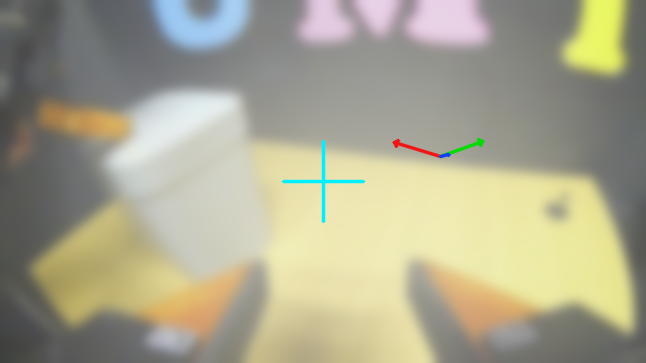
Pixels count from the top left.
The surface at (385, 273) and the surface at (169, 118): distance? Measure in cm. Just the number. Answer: 41.2
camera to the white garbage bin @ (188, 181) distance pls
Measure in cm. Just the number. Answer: 31.6
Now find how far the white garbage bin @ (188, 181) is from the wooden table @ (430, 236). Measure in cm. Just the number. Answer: 41.1
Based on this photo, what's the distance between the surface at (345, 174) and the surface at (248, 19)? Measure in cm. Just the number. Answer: 45.4
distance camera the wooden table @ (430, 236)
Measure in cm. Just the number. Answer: 50.1
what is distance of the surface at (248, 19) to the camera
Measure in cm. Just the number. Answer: 52.4
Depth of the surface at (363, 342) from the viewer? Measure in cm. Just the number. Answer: 35.6
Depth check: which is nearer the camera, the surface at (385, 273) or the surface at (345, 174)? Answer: surface at (385, 273)
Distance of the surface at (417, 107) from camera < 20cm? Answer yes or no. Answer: no
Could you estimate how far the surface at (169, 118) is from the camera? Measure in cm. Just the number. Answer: 32.3
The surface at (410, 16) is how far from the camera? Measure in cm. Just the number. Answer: 41.8
